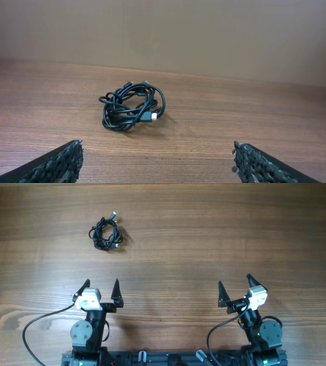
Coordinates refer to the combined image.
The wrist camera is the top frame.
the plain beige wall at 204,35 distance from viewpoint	574 millimeters
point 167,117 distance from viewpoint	392 millimeters
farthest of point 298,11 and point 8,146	point 298,11
